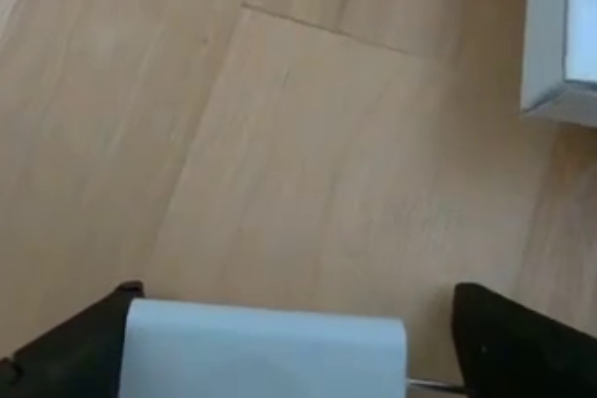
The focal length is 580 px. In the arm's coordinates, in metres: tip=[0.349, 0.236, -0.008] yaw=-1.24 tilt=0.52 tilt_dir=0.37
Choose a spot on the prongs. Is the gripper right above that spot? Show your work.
Prongs: at (437, 388)
Spot straight below the gripper: (297, 309)
Offset right in the image ~ 0.025 m
Offset up in the image ~ -0.014 m
Image right, in the arm's axes = (cos(yaw), sin(yaw)) = (cos(-1.24), sin(-1.24)) = (0.325, -0.946)
Image up, in the arm's axes = (-sin(yaw), cos(yaw)) = (0.946, 0.325)
Move = offset right * image right + offset up * image up = 0.025 * (0.325, -0.946) + (-0.014) * (0.946, 0.325) = (-0.005, -0.028) m
New position = tip + move = (0.349, 0.236) + (-0.005, -0.028) = (0.344, 0.208) m
Length of the move = sqrt((-0.005)**2 + (-0.028)**2) = 0.028 m
Lined up (within 0.02 m)? 0.028 >= 0.02, so no
